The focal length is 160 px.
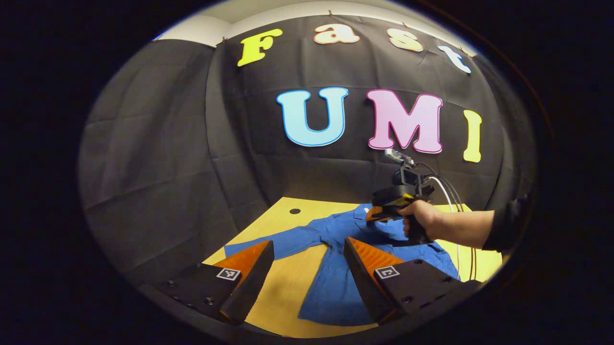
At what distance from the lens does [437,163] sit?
50.3 centimetres

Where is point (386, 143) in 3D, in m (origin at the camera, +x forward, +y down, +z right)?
(0.574, -0.157, 0.341)

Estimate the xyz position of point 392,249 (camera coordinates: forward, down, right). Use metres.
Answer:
(0.348, 0.247, 0.253)

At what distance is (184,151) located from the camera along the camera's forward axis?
59.4cm

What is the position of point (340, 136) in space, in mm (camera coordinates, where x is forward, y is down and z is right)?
(640, -193, 151)

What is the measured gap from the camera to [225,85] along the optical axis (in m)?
0.632

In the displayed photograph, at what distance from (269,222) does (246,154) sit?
45.8 centimetres

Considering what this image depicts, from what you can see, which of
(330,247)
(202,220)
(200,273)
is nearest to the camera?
(200,273)

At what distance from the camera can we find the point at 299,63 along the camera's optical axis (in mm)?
544

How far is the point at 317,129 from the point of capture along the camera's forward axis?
656 millimetres

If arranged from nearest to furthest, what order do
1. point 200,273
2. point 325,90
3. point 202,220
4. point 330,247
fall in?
1. point 200,273
2. point 330,247
3. point 325,90
4. point 202,220

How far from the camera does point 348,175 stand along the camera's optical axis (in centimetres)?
70.1

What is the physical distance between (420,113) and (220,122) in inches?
38.63

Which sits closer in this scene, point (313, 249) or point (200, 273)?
point (200, 273)

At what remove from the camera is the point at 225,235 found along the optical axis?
78.8 centimetres

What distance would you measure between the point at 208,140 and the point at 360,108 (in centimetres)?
78.1

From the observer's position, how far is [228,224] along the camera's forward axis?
820 millimetres

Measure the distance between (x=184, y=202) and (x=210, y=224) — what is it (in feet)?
0.710

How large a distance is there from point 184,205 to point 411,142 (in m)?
1.125

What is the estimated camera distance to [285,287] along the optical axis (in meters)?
0.302

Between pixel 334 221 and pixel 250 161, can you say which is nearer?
pixel 334 221

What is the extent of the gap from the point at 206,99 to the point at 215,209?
2.377 feet

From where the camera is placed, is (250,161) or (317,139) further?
(250,161)
